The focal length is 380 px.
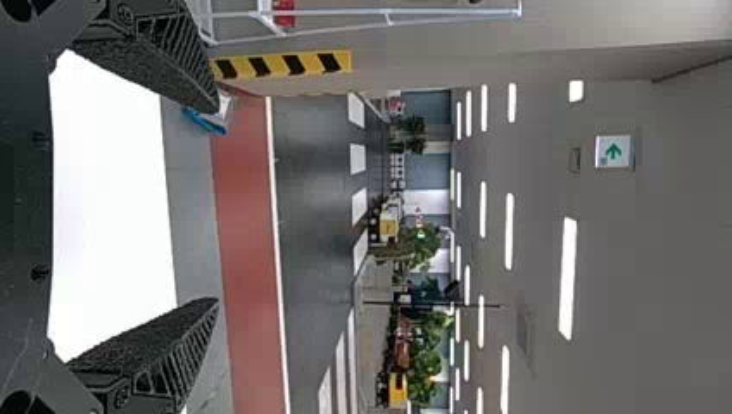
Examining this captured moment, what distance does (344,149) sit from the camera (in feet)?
20.123

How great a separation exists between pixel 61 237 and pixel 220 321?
206.9 centimetres

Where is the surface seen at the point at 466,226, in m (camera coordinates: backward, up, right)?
(-10.969, -0.627, 2.953)

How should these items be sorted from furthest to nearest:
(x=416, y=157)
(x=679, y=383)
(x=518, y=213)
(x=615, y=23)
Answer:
(x=416, y=157), (x=518, y=213), (x=679, y=383), (x=615, y=23)

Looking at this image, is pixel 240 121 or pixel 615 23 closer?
pixel 615 23

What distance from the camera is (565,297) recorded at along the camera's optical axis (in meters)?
3.908

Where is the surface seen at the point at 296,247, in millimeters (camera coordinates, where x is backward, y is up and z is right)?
(-3661, -412, -685)

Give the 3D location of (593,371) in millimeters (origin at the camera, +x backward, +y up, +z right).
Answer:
(-3343, -1504, 2048)

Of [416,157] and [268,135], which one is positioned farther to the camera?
[416,157]

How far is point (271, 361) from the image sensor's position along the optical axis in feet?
9.931

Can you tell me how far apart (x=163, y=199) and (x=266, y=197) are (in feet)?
8.443

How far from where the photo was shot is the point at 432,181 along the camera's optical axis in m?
14.834

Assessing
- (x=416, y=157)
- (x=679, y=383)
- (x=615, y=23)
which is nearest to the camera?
(x=615, y=23)

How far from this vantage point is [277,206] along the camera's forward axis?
3.203 meters

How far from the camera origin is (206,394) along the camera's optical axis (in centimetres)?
198.5

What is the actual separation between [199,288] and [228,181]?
698mm

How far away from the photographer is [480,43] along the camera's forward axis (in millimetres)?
1798

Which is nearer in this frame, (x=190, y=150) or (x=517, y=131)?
(x=190, y=150)

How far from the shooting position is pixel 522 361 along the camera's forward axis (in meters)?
5.548

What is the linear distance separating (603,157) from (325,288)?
3.372 m

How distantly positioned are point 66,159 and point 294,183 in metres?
3.344

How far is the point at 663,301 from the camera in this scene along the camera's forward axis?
2394 mm

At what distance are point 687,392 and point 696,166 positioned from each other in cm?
133.4
